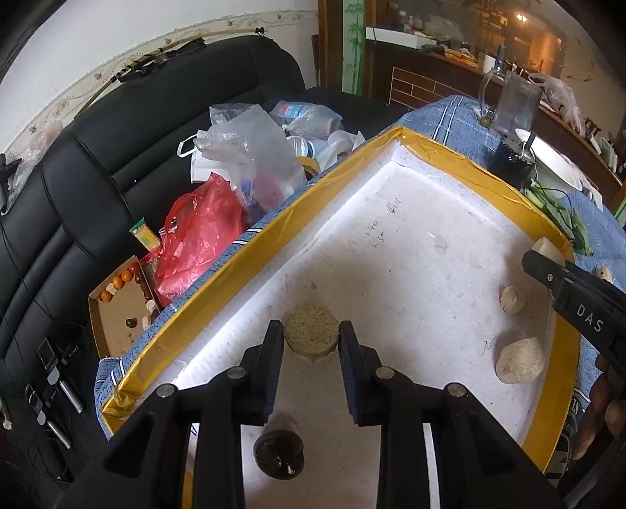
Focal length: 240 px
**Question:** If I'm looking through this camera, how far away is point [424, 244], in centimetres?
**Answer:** roughly 15.8 centimetres

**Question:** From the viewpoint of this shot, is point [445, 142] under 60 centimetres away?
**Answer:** yes

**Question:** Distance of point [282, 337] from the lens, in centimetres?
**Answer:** roughly 10.5 centimetres

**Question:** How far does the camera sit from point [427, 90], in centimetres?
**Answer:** roughly 61.2 centimetres

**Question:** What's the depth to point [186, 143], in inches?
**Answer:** roughly 21.5 inches

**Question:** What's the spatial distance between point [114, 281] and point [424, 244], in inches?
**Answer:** roughly 25.4 inches

